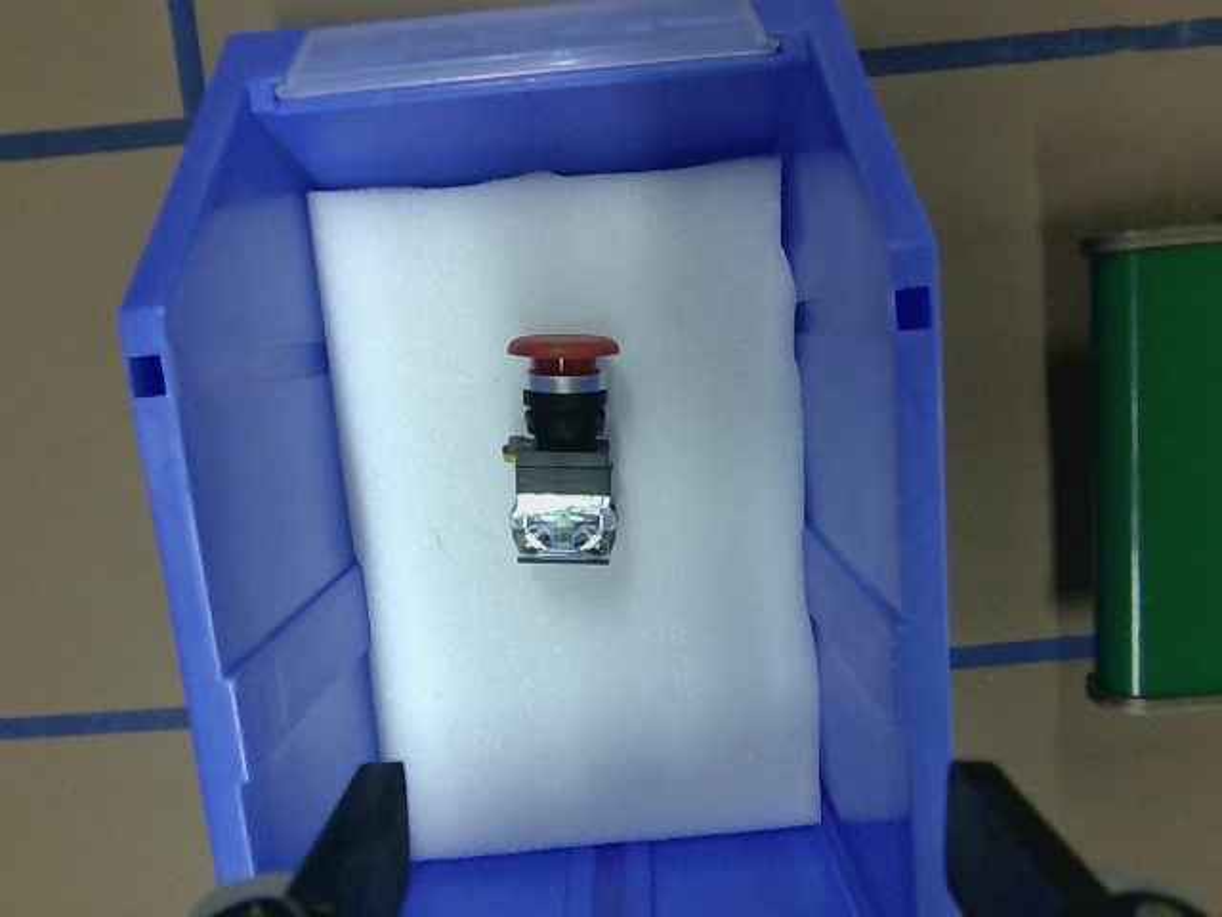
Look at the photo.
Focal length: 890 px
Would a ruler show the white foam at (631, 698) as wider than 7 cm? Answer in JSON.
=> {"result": true}
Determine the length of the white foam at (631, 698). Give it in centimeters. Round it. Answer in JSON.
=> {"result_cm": 25}
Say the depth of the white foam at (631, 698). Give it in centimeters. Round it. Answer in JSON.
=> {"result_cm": 34}
